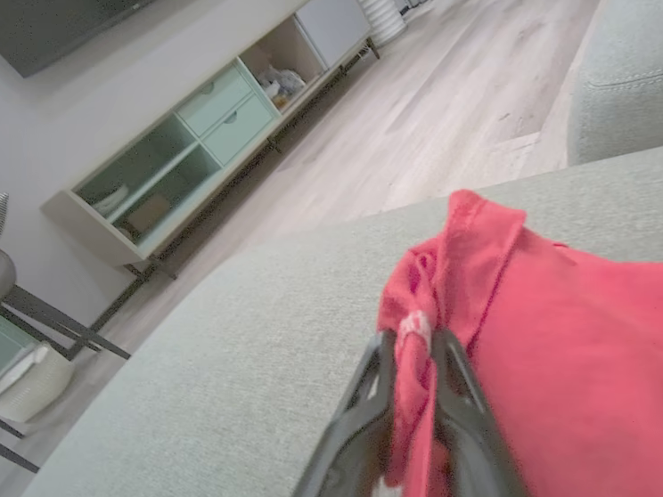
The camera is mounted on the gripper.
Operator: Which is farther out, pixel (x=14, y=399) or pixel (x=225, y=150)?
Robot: pixel (x=225, y=150)
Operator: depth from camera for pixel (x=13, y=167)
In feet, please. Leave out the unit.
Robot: 6.5
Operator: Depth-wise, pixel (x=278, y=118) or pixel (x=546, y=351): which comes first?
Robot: pixel (x=546, y=351)
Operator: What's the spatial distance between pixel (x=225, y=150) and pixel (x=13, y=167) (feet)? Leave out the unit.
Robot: 2.6
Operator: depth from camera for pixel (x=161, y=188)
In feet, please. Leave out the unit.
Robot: 7.0
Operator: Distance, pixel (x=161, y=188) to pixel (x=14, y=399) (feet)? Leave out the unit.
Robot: 3.3
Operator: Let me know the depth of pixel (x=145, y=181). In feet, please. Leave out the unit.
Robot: 6.9
